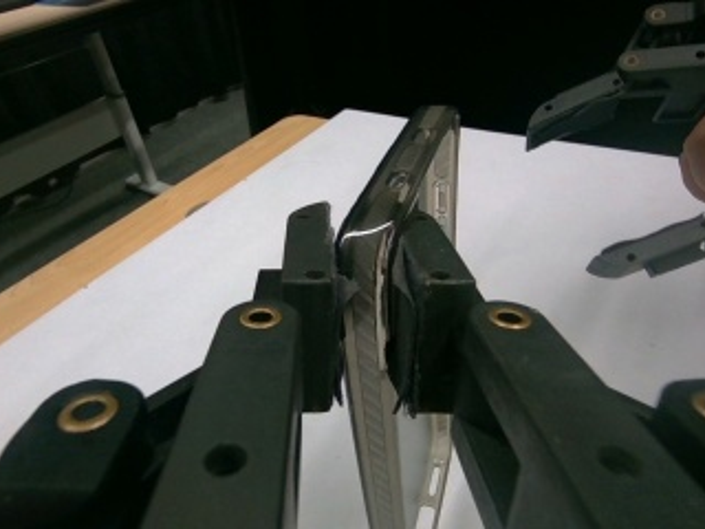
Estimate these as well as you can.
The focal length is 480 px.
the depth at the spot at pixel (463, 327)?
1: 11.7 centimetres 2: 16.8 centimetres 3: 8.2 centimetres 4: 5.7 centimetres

3

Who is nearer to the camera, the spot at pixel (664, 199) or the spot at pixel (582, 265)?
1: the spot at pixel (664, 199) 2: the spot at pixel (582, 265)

2

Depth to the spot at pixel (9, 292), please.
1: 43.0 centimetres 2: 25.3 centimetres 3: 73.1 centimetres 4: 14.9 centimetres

1

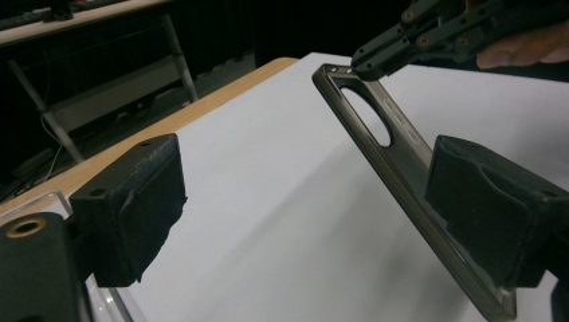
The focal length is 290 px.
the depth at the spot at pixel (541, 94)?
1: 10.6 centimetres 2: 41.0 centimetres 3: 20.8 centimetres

2

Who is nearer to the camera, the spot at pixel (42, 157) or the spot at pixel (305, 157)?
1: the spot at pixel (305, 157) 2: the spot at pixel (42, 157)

1

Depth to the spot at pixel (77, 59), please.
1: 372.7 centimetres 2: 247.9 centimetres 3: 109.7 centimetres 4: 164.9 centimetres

4

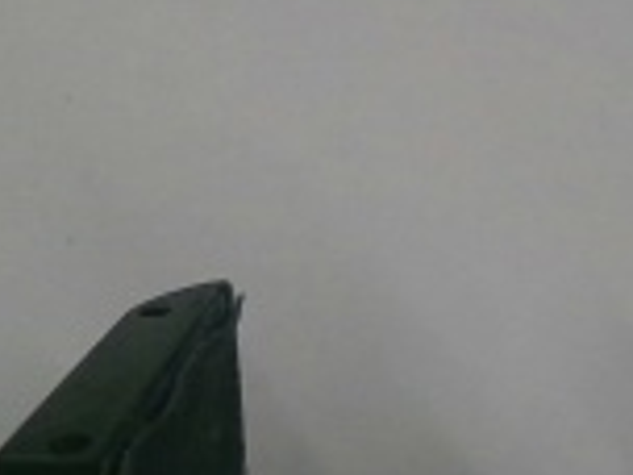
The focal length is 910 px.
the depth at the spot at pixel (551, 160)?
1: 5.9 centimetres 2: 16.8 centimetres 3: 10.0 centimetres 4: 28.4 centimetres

2

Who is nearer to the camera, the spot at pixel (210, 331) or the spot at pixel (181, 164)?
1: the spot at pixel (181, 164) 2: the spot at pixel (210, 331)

2

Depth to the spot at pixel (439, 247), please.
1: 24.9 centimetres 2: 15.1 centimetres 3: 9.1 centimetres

2

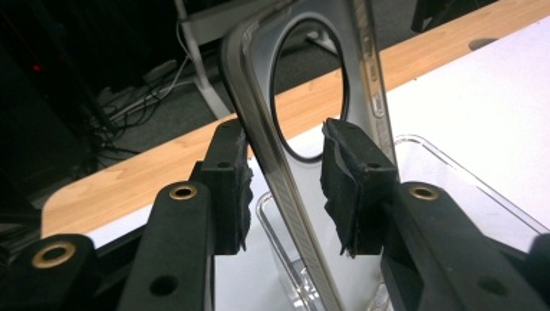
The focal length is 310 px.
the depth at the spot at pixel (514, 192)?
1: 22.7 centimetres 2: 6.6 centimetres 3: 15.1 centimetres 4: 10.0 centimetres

1

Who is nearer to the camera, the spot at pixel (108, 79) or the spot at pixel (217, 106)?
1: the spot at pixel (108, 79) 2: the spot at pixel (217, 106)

2

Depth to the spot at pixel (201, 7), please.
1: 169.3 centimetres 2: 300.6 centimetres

1

